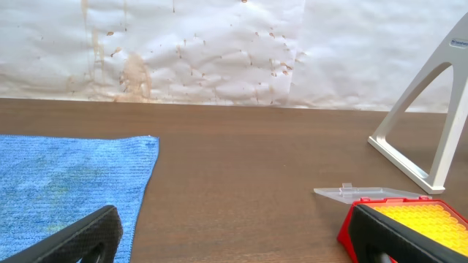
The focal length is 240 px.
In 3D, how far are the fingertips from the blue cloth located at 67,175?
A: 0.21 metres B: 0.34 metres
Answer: B
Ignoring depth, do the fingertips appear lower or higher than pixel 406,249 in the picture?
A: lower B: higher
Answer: B
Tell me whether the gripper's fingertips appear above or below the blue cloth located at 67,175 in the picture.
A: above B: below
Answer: B
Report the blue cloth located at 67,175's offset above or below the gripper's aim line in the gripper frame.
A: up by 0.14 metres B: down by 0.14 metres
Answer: B
